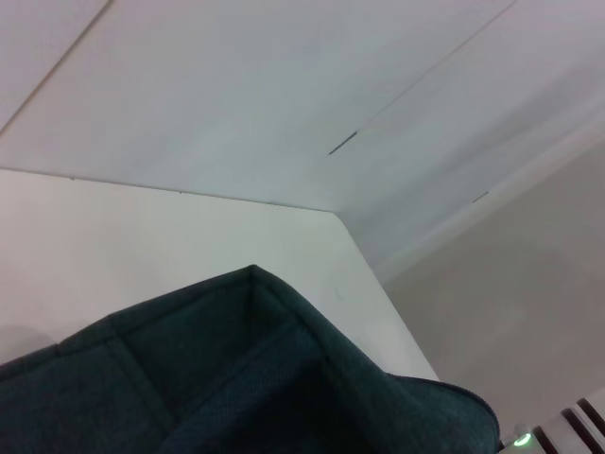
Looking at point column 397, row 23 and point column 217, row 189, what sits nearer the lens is point column 397, row 23.
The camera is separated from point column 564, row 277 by 1388 millimeters.
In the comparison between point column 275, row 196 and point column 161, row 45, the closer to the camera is point column 161, row 45.
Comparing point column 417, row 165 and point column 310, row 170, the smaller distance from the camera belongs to point column 310, row 170.
